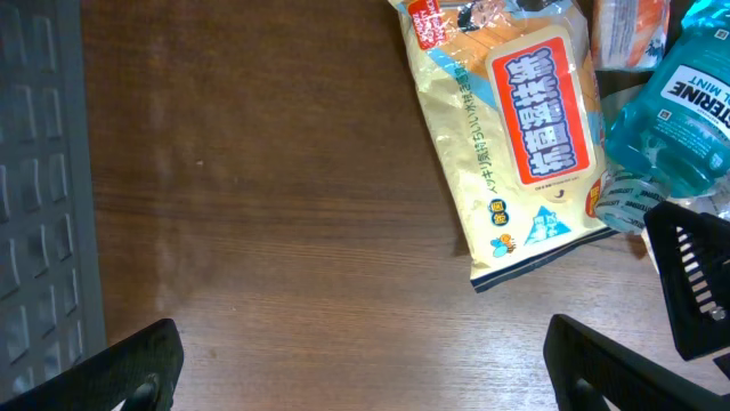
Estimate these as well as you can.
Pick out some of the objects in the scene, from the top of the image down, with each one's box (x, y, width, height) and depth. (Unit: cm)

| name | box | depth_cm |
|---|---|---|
| gray plastic basket | [0, 0, 106, 402] | 22.5 |
| teal mouthwash bottle | [595, 0, 135, 233] | 22.7 |
| yellow snack bag | [390, 0, 223, 291] | 24.0 |
| orange plastic package | [592, 0, 78, 71] | 22.7 |

